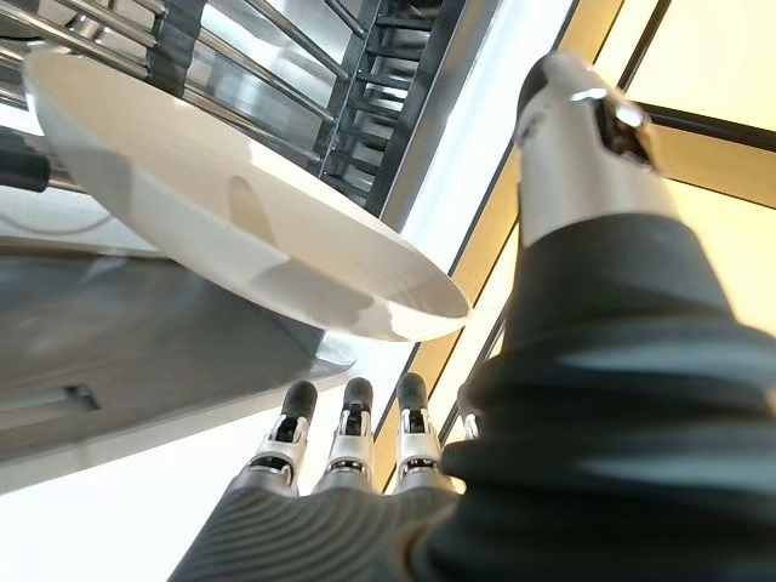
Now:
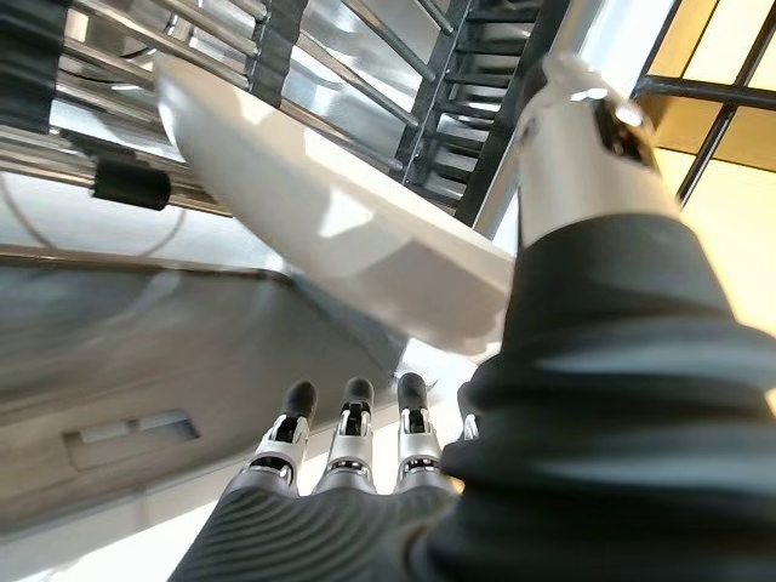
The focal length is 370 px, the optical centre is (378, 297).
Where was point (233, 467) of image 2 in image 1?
[134, 434]
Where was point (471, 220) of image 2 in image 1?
[378, 211]
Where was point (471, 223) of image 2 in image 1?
[378, 215]
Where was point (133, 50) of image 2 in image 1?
[31, 40]
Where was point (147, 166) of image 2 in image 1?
[28, 151]
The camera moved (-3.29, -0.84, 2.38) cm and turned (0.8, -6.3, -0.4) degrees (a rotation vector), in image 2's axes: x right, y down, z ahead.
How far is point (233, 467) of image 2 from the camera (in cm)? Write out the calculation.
Same point in image 1: (134, 434)
Lens distortion: small
Corrected for the turn = (134, 434) rotated by (-0.8, 6.3, 0.4) degrees = (187, 430)
Disparity in x = 187 - 233 = -46 px
Pixels from centre = 187 - 378 = -191 px
Depth = (focal length × move right - pixels from centre × move ahead) / disparity = (370 × (-3.29) - (-191) × 2.38) / (-46) = (-1217.3 - (-454.58)) / (-46) = -762.72 / (-46) = 16.6 cm
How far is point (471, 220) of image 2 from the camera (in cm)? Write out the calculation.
Same point in image 1: (378, 211)
Lens distortion: small
Corrected for the turn = (378, 211) rotated by (-0.8, 6.3, 0.4) degrees = (419, 216)
Disparity in x = 419 - 471 = -52 px
Pixels from centre = 419 - 378 = 41 px
Depth = (focal length × move right - pixels from centre × move ahead) / disparity = (370 × (-3.29) - 41 × 2.38) / (-52) = (-1217.3 - 97.58) / (-52) = -1314.88 / (-52) = 25.3 cm
